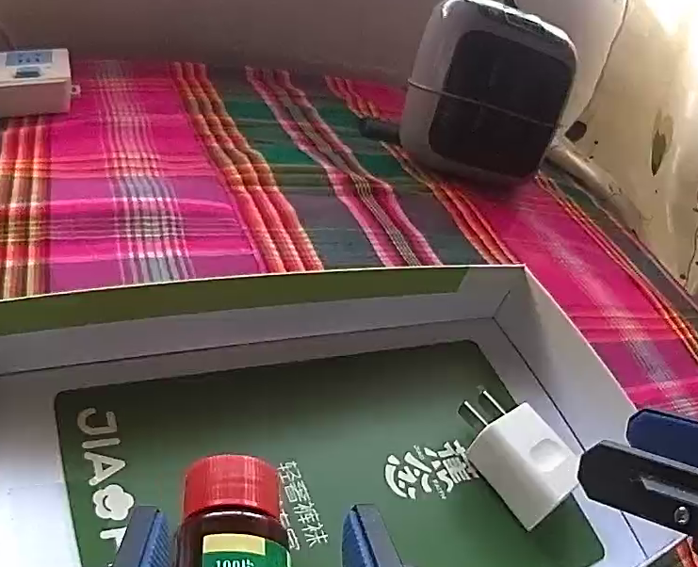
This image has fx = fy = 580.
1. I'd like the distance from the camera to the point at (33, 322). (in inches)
Roughly 7 inches.
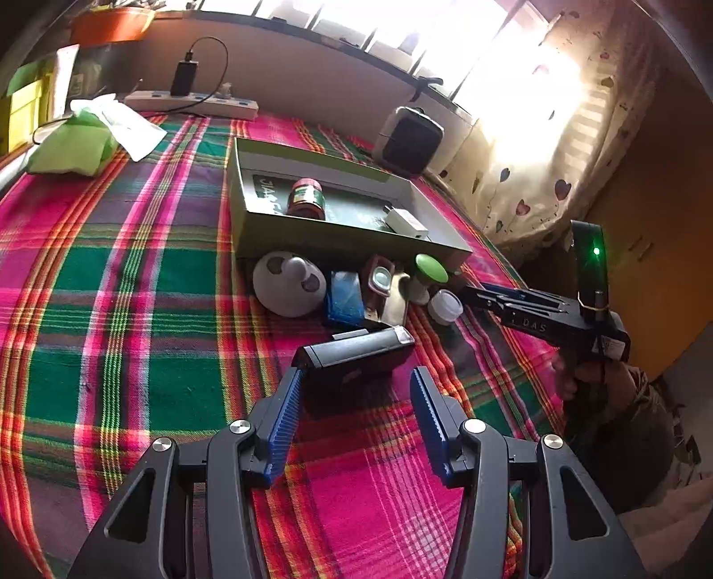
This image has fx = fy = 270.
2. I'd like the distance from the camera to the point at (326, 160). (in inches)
Roughly 11 inches.
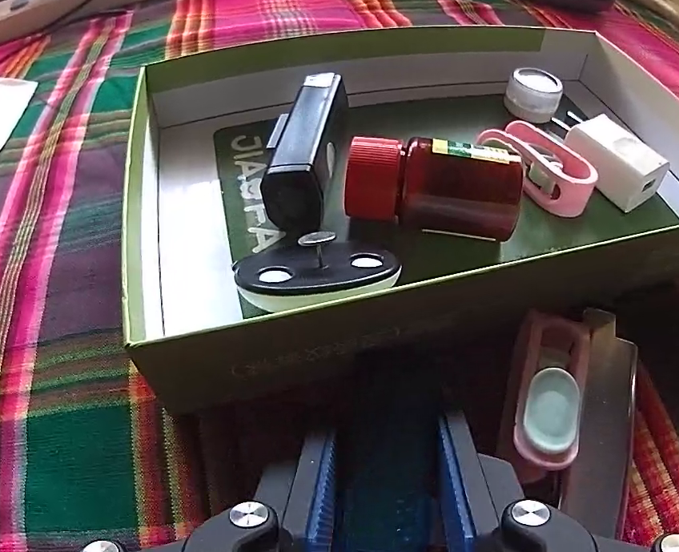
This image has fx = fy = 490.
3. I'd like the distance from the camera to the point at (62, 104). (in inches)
Roughly 9 inches.
